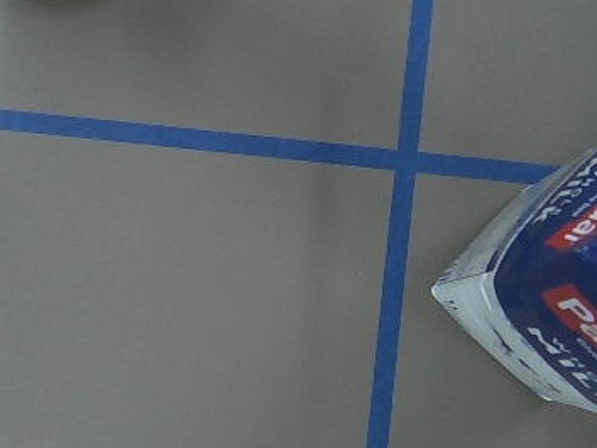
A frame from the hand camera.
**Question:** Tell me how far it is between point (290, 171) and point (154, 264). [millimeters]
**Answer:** 78

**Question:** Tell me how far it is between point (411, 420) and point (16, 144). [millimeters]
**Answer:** 228

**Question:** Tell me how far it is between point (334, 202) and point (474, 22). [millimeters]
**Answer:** 108

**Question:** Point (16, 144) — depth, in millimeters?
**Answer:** 375

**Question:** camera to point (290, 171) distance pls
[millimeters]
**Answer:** 375

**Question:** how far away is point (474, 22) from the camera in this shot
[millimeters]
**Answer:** 385

